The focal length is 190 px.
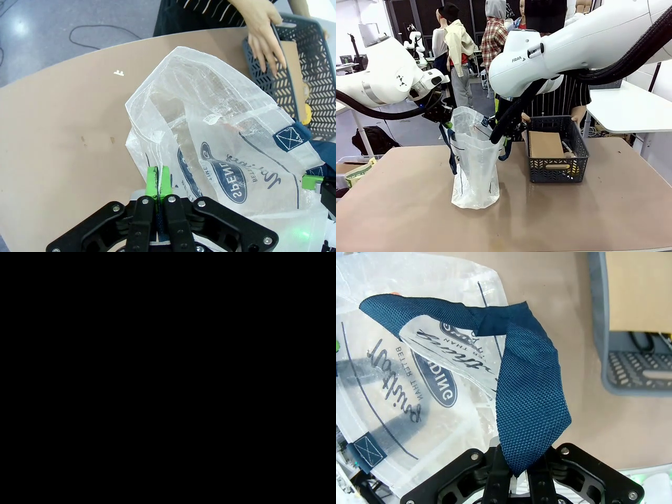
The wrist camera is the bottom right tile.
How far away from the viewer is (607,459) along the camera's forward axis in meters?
0.356

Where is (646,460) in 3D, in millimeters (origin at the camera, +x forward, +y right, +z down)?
(333, 338, 189)

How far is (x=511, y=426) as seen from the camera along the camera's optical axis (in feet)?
0.322

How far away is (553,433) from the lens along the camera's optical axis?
9.8 cm

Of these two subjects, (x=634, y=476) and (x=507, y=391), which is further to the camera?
(x=634, y=476)

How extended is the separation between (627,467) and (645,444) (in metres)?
0.073

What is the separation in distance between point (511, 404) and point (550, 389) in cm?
2.5

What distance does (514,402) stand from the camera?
104mm

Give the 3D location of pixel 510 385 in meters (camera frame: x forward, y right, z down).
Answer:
(0.110, 0.003, 0.002)

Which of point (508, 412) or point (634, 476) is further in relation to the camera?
point (634, 476)

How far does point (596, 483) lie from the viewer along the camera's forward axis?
75mm

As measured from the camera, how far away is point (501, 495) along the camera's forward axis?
7.0cm

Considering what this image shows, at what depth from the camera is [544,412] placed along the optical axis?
10.1cm

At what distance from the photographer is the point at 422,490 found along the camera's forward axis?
2.90 inches

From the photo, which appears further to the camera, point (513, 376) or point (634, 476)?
point (634, 476)

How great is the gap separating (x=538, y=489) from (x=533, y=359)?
0.079 m

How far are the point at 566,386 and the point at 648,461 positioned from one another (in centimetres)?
29.7

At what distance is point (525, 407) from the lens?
0.102m

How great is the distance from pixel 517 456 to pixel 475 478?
2.7 cm

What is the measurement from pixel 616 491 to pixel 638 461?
40.8 cm

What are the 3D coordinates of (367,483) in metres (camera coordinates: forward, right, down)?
(1.188, -1.221, 0.912)
